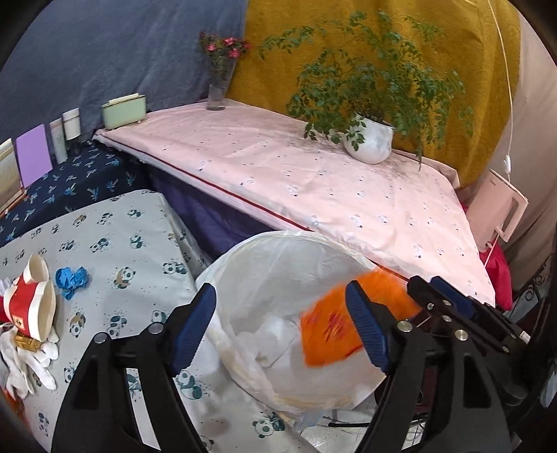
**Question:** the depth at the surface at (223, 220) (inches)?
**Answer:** 25.6 in.

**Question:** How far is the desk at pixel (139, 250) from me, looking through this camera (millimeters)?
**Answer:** 268 mm.

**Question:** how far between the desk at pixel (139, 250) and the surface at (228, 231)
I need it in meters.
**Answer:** 0.406 m.

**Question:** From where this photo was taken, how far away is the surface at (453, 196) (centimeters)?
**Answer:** 56.0 cm.

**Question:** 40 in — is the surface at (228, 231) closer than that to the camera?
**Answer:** Yes.

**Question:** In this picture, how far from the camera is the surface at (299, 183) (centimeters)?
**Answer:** 41.9 cm.

